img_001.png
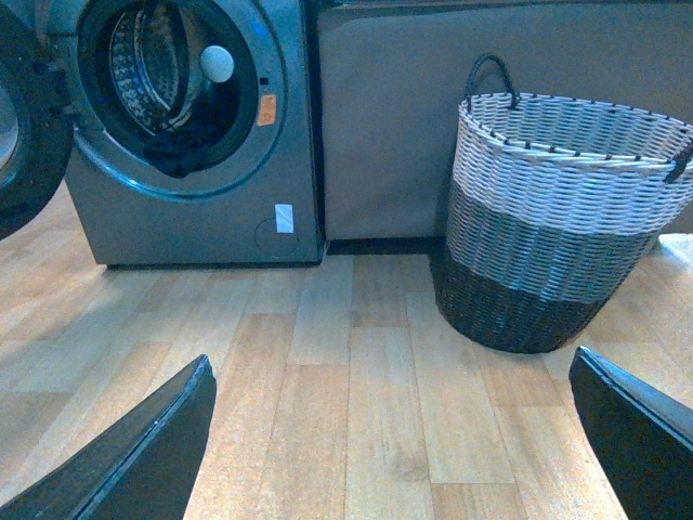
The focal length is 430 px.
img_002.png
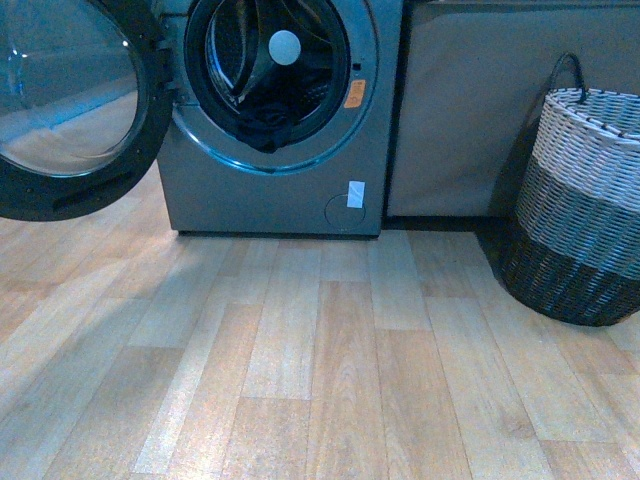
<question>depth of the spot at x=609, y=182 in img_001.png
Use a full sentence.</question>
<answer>The z-distance from the camera to the spot at x=609, y=182 in img_001.png is 66.4 cm.</answer>
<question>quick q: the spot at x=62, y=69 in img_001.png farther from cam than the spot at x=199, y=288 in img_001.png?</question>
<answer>No</answer>
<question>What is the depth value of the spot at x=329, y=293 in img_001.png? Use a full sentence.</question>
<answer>The camera sees the spot at x=329, y=293 in img_001.png at a depth of 106.1 cm.</answer>
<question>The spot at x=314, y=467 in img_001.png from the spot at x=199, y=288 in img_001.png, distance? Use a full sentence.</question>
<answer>The estimated distance from the spot at x=199, y=288 in img_001.png to the spot at x=314, y=467 in img_001.png is 58.2 cm.</answer>
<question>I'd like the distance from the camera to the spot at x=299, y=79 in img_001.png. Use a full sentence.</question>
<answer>From the lens, the spot at x=299, y=79 in img_001.png is about 89.5 cm away.</answer>
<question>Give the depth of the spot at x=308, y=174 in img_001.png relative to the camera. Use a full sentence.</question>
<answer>The spot at x=308, y=174 in img_001.png sits 100.3 cm from the camera.</answer>
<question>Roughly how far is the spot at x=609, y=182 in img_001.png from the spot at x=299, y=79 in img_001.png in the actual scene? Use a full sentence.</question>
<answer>The segment joining the spot at x=609, y=182 in img_001.png and the spot at x=299, y=79 in img_001.png has a length of 61.3 cm.</answer>
